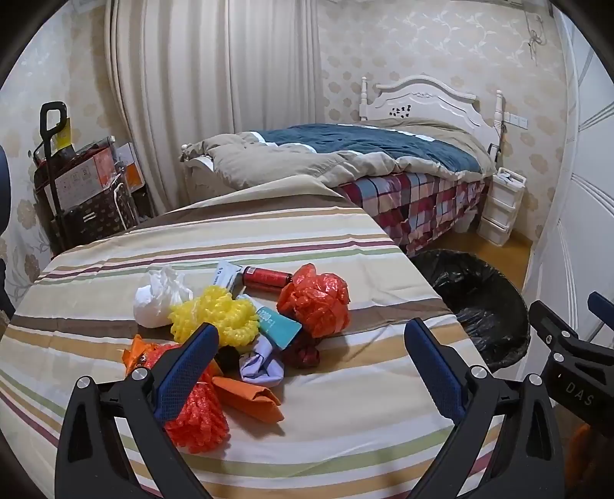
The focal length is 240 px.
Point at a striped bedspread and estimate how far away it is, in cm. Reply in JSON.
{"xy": [363, 427], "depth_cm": 13.6}
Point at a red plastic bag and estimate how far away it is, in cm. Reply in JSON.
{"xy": [316, 300], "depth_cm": 17.5}
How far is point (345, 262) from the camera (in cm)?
29.5
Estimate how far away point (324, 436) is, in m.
0.132
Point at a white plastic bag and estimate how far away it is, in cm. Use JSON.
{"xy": [165, 290], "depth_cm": 19.4}
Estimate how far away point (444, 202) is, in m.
0.983
